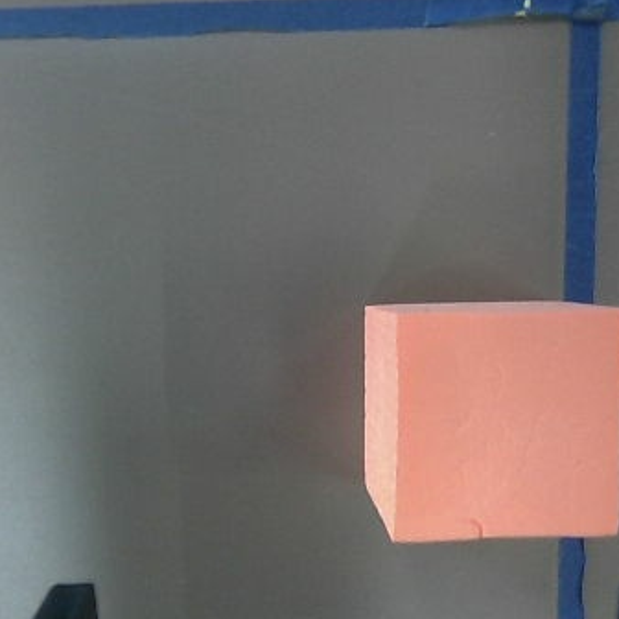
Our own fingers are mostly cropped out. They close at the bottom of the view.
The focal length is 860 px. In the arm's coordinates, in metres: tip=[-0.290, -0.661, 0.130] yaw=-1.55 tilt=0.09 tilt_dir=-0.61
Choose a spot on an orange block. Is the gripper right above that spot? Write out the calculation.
Orange block: at (492, 398)
Spot straight below the gripper: (316, 460)
Gap right in the picture ≈ 0.043 m
Gap up in the picture ≈ 0.028 m
Picture right, in the arm's axes = (cos(yaw), sin(yaw)) = (cos(-1.55), sin(-1.55)) = (0.021, -1.000)
Picture up, in the arm's axes = (-sin(yaw), cos(yaw)) = (1.000, 0.021)
Move = gap right × picture right + gap up × picture up = 0.043 × (0.021, -1.000) + 0.028 × (1.000, 0.021) = (0.029, -0.042) m
Goal = tip + move = (-0.290, -0.661) + (0.029, -0.042) = (-0.261, -0.703) m
Length of the move = √(0.029² + (-0.042)²) = 0.051 m
Lined up (within 0.02 m)? 0.051 ≥ 0.02, so no
